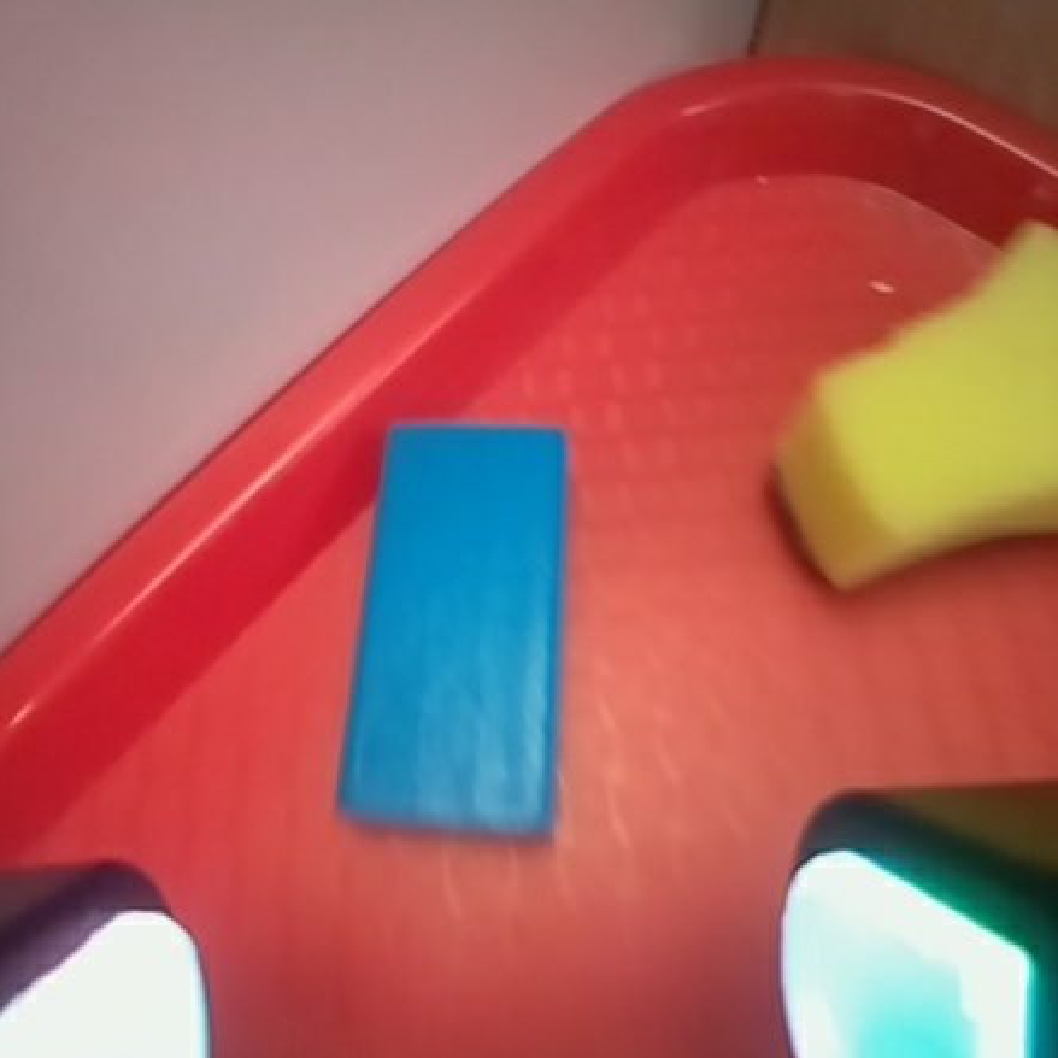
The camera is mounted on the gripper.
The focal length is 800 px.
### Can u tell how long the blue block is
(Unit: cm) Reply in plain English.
I'd guess 6.6 centimetres.

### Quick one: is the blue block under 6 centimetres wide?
yes

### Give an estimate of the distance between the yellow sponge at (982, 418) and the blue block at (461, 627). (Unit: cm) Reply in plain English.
Best guess: 8.3 centimetres.

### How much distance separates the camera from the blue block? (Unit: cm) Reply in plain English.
12.5 centimetres or so.

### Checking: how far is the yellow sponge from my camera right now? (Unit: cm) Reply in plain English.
About 11.2 centimetres from the camera.

